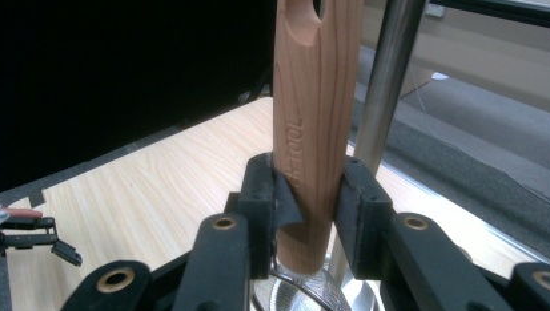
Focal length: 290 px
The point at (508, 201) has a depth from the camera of 54 inches.
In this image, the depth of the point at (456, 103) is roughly 79 inches.
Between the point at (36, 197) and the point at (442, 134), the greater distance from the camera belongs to the point at (442, 134).
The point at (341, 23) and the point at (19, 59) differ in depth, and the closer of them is the point at (341, 23).
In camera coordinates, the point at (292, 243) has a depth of 4 inches.
